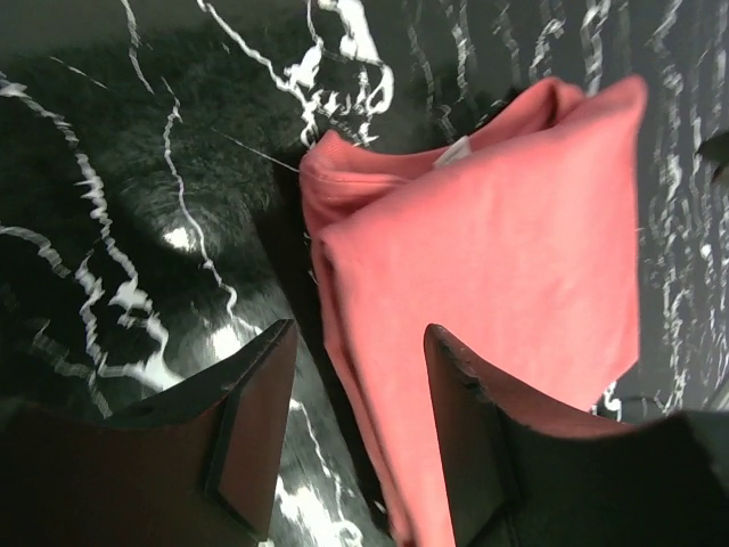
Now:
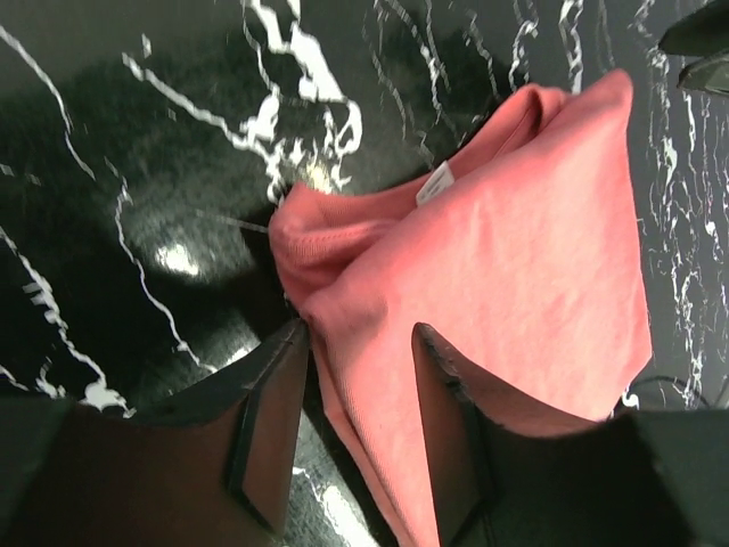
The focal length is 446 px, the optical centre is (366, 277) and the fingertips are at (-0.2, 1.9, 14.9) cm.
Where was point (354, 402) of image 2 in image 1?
[354, 337]
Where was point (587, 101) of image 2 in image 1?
[602, 101]
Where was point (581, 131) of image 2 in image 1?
[594, 126]
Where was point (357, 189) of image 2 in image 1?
[381, 149]
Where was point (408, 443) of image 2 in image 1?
[401, 388]
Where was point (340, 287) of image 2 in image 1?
[355, 224]
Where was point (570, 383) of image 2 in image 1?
[558, 367]
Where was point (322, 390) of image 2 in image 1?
[324, 321]
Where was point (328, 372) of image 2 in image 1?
[332, 303]
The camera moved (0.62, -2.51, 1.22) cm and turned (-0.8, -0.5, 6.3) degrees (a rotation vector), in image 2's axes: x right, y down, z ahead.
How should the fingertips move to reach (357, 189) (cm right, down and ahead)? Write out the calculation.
In image 1: (381, 149)
Lens distortion: small
With the camera's turn undone = (381, 149) rotated by (0.8, 0.5, -6.3) degrees = (370, 141)
Parallax in y = 141 - 189 = -48 px
Pixels from centre = 141 - 277 = -136 px
Depth = (focal length · move down - pixels from centre · move ahead) / parallax = (446 · (-2.51) - (-136) · 1.22) / (-48) = (-1119.46 - (-165.92)) / (-48) = -953.54 / (-48) = 19.9 cm
Right of the camera = (x - centre x) · depth / focal length = (357 - 366) · 19.9 / 446 = -0.4 cm
Down from the camera = (y - centre y) · depth / focal length = (189 - 277) · 19.9 / 446 = -3.9 cm
Offset = (right, down, depth) - fingertips = (-0.4, -3.9, 19.9) - (-0.2, 1.9, 14.9) = (-0.2, -5.8, 5.0) cm
Is that point where the fingertips would close? no
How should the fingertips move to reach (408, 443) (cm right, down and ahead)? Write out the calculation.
In image 1: (401, 388)
Lens distortion: small
With the camera's turn undone = (401, 388) rotated by (0.8, 0.5, -6.3) degrees = (416, 377)
Parallax in y = 377 - 443 = -66 px
Pixels from centre = 377 - 277 = 100 px
Depth = (focal length · move down - pixels from centre · move ahead) / parallax = (446 · (-2.51) - 100 · 1.22) / (-66) = (-1119.46 - 122) / (-66) = -1241.46 / (-66) = 18.8 cm
Right of the camera = (x - centre x) · depth / focal length = (408 - 366) · 18.8 / 446 = 1.8 cm
Down from the camera = (y - centre y) · depth / focal length = (443 - 277) · 18.8 / 446 = 7.0 cm
Offset = (right, down, depth) - fingertips = (1.8, 7.0, 18.8) - (-0.2, 1.9, 14.9) = (2.0, 5.1, 3.9) cm
Is that point where the fingertips would close? no
